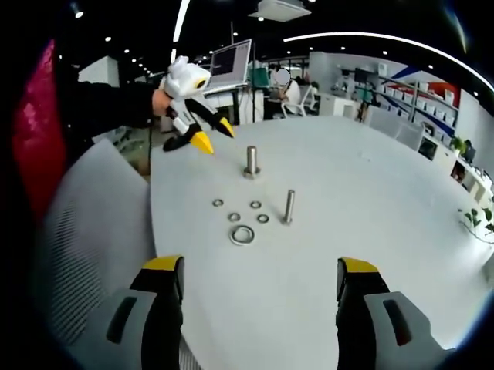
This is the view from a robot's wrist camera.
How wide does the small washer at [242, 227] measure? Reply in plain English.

Best guess: 0.036 meters.

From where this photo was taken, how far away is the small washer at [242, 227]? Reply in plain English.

It's about 0.238 meters away.

